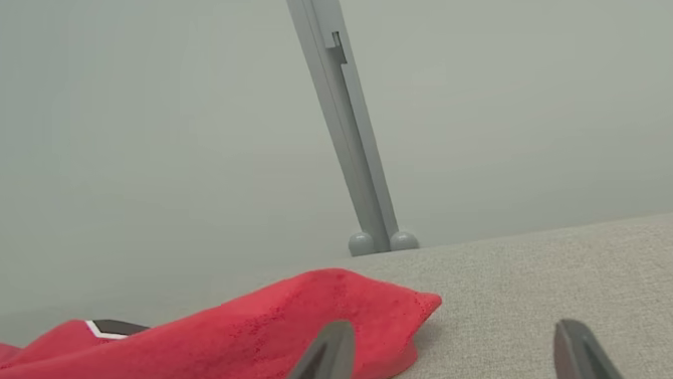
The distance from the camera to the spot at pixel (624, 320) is 23.1 cm.
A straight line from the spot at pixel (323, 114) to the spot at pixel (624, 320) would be 51.5 cm long.
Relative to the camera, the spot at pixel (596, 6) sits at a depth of 53.9 cm.
